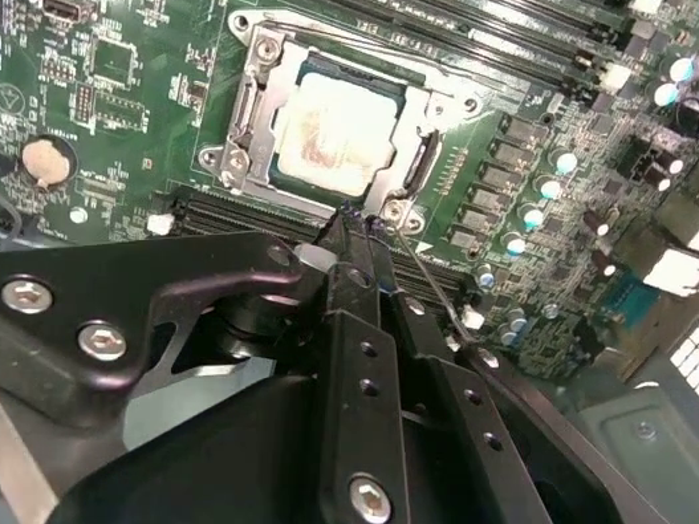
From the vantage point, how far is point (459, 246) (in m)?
0.238

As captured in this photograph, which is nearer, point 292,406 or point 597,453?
point 292,406

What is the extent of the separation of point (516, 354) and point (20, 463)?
251 mm

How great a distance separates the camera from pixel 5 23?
0.635 feet

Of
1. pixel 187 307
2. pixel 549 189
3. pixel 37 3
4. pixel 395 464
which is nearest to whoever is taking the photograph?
pixel 395 464

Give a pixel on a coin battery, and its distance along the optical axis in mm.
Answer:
(48, 158), 215 mm

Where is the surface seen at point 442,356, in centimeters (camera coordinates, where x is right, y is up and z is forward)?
(1.9, -1.9, 11.0)

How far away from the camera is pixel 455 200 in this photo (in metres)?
0.233

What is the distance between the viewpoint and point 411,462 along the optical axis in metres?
0.081

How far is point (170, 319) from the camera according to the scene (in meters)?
0.086

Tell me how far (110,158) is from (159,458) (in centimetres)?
19.2

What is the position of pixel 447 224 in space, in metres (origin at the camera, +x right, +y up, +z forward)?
(0.044, 0.016, 0.239)

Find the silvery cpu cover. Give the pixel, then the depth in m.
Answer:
(247, 101), 0.203 m

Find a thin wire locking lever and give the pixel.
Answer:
[442,295]

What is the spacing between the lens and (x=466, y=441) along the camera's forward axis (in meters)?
0.081

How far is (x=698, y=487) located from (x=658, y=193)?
0.117 meters

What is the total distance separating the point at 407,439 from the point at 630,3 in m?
0.174

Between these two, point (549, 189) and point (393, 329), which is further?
point (549, 189)

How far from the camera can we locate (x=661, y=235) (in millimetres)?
225

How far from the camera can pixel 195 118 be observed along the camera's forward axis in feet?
0.699
